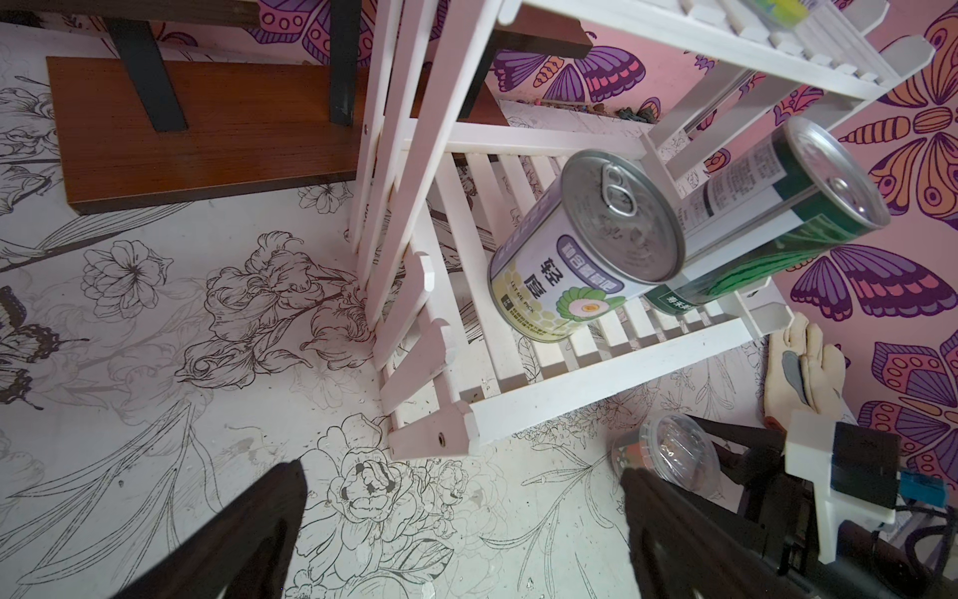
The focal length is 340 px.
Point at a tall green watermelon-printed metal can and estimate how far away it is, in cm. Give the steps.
Location: (793, 200)
Edges: (728, 165), (775, 273)
Apparent size = √((775 − 728)² + (273 − 165)²) = 118 px
Physical size ≈ 6.9 cm
Distance = focal length × physical size / apparent size = 340 × 6.9 / 118 = 19.9 cm
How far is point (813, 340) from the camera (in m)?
0.547
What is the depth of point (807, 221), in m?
0.182
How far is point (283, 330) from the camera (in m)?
0.286
